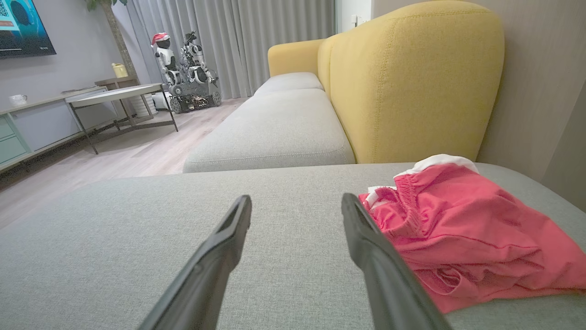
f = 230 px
Distance from camera: which is greater, the garment seen at (462, 238) or the low table seen at (119, 93)?
=> the low table
am i right that the spot at pixel (479, 246) is further from camera than the spot at pixel (73, 70)
Write 1 for yes and 0 for no.
=> 0
The spot at pixel (82, 68) or the spot at pixel (236, 123): which one is farther away from the camera?
=> the spot at pixel (82, 68)
Is the spot at pixel (291, 114) nearer the camera than the spot at pixel (53, 68), or is it the reverse?
=> the spot at pixel (291, 114)
Give me the range from the camera to the spot at pixel (485, 107).
=> 52.5cm
